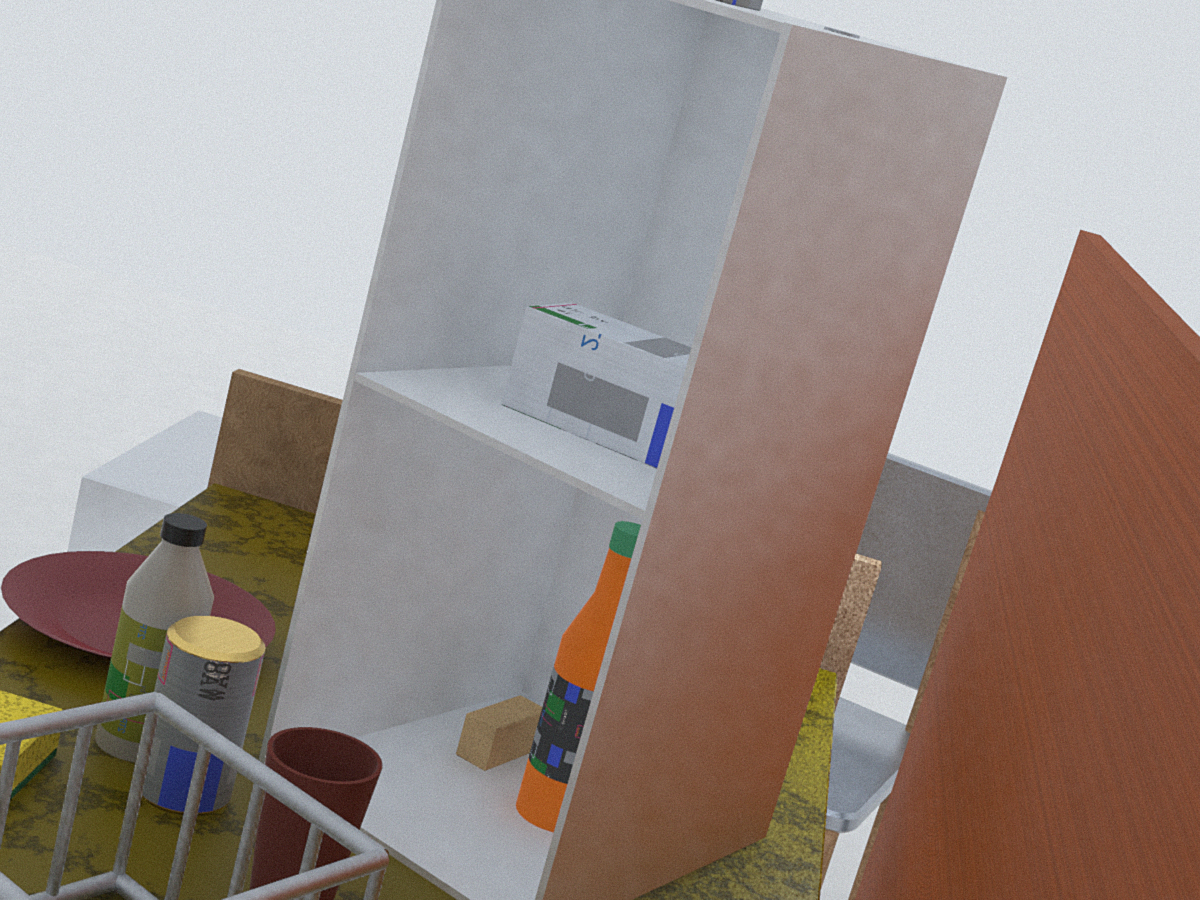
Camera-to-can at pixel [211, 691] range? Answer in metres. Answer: 1.21m
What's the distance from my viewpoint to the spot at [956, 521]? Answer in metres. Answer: 2.72m
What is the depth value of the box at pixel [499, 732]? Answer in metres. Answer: 1.41m
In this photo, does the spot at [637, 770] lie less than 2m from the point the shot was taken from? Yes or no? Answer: yes
